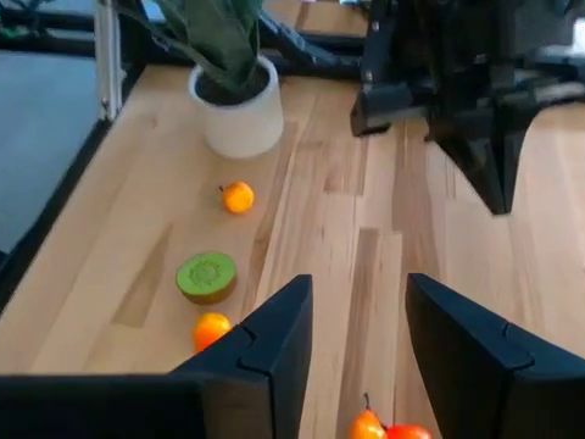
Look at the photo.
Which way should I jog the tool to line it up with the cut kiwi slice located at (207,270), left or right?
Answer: left
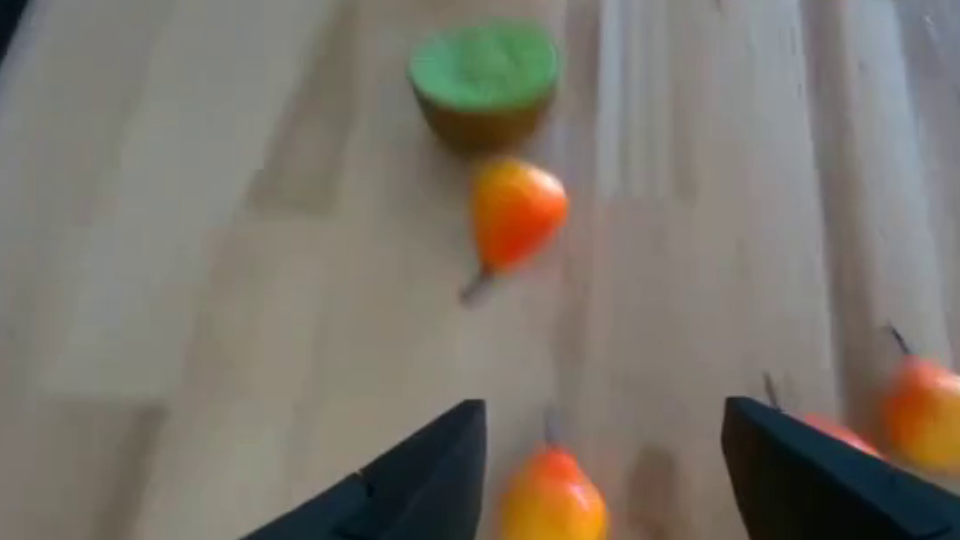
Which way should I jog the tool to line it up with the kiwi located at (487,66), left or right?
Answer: left
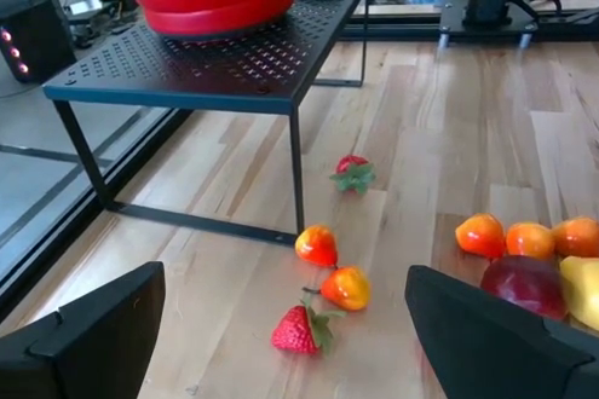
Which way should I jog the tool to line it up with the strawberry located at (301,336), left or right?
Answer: right
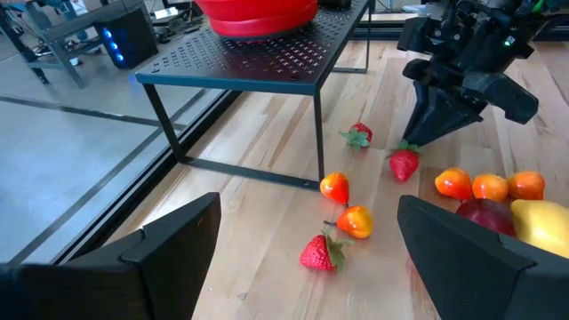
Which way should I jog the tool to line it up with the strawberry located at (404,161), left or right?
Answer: right
